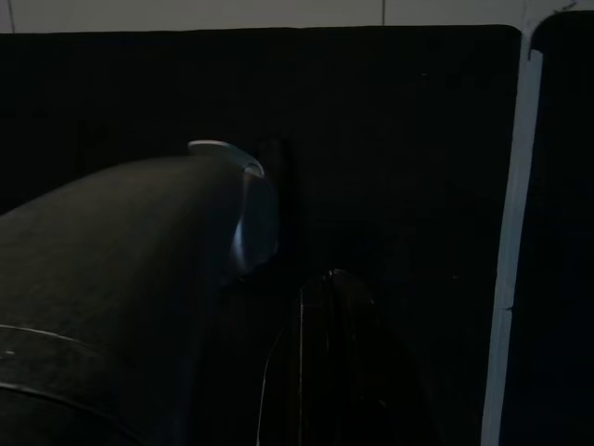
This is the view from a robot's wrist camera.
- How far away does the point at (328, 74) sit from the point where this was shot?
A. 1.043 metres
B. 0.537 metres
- B. 0.537 metres
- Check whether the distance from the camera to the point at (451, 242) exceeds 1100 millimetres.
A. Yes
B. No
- B. No
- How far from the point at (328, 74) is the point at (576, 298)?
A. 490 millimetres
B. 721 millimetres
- A. 490 millimetres
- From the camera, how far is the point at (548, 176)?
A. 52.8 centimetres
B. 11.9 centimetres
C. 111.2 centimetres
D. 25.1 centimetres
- A. 52.8 centimetres
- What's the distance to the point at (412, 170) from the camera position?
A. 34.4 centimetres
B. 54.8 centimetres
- B. 54.8 centimetres
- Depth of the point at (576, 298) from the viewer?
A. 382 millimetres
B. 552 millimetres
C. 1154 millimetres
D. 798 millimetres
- B. 552 millimetres
